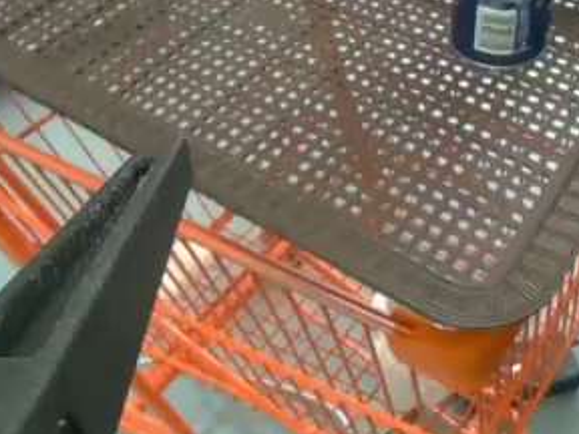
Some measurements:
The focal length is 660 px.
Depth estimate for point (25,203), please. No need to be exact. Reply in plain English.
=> I'd say 52 centimetres.
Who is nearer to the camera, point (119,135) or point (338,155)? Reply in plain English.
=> Should be point (119,135).
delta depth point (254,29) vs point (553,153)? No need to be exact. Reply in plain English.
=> It's 11 centimetres deeper.
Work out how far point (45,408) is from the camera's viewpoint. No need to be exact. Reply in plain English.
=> I'd estimate 8 centimetres.
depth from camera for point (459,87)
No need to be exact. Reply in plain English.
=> Its depth is about 40 centimetres.
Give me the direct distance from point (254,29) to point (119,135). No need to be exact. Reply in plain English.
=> That's roughly 18 centimetres.
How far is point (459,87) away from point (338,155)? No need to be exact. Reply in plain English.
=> 9 centimetres or so.
